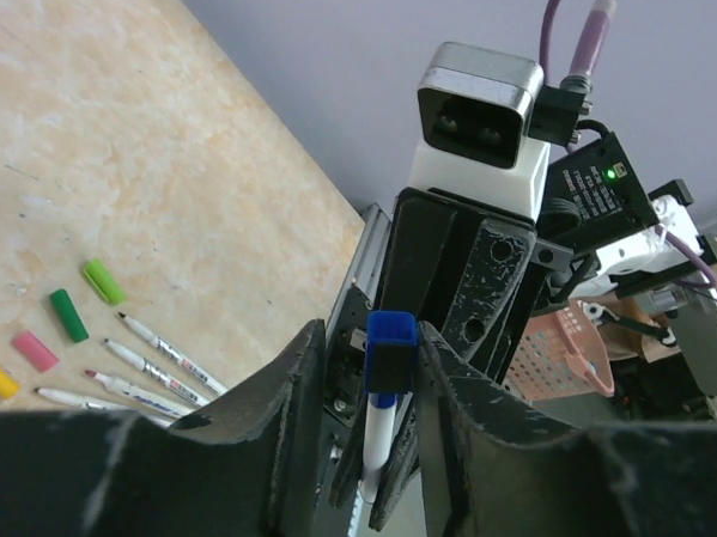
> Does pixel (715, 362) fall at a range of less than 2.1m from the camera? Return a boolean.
true
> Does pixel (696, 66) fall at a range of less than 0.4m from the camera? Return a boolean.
false
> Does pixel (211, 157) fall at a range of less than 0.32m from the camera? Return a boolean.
false
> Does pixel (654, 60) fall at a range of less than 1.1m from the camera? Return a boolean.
true
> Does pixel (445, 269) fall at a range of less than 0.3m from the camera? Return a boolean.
true
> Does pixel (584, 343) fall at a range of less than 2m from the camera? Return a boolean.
true
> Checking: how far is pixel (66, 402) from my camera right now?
0.334m from the camera.
